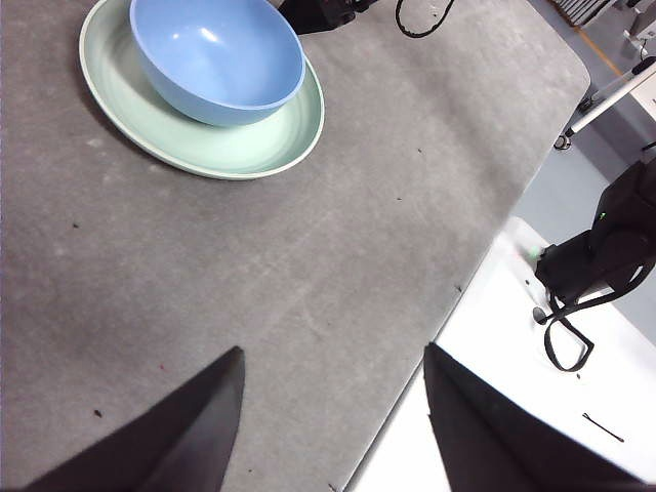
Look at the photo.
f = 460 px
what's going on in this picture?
a blue bowl sits on a pale green plate on a speckled grey surface, with two dark gripper fingers at the bottom and some black equipment off to the right.
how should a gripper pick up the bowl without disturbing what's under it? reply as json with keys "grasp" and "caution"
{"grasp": "pinch the rim with one finger inside and one outside, then lift straight up", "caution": "grip gently and avoid pushing down on or dragging the plate beneath it"}
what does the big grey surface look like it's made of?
something like stone or concrete
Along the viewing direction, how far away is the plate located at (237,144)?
397 millimetres.
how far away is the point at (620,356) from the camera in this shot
523 millimetres.
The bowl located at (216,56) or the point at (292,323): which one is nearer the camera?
The point at (292,323).
